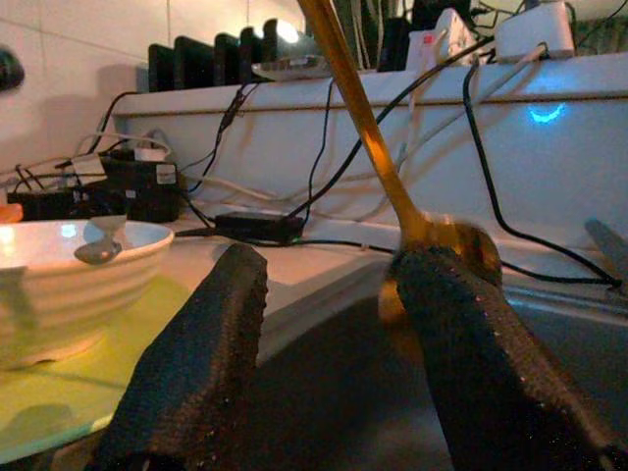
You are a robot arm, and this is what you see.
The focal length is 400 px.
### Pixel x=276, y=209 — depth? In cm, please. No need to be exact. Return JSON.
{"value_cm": 63}

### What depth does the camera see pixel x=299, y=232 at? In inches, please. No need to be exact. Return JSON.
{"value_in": 23}

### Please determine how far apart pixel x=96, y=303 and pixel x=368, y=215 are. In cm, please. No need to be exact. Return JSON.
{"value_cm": 41}

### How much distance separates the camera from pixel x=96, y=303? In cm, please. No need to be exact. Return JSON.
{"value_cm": 21}

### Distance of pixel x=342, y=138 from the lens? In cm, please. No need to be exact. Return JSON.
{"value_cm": 54}

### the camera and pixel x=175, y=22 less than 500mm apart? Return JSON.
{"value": false}

